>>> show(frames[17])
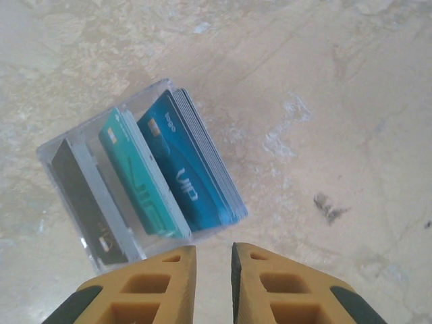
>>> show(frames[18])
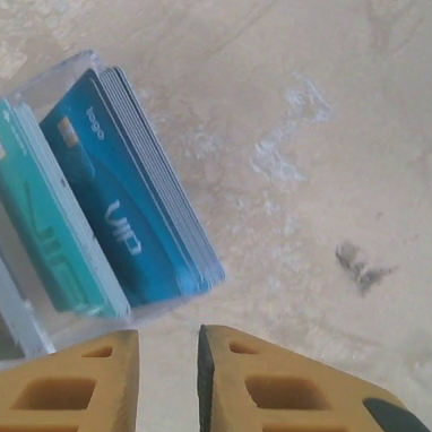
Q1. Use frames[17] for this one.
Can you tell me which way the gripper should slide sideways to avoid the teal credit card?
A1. Right

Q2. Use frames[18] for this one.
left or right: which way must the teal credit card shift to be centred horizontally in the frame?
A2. Right

